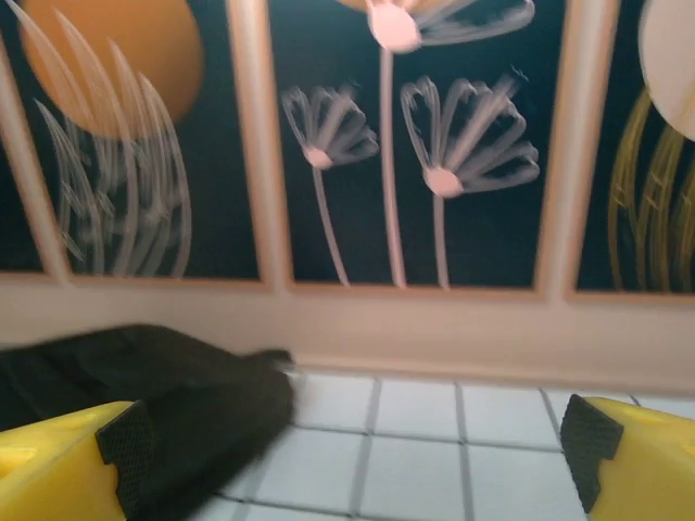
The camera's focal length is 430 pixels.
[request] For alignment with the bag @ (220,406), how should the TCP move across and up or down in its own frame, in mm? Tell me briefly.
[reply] It's 132 mm left and 251 mm down.
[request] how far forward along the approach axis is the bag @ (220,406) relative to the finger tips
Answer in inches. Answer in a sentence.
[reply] Projected onto the approach axis, the distance from the fingertips to the bag @ (220,406) comes to 10.1 in.
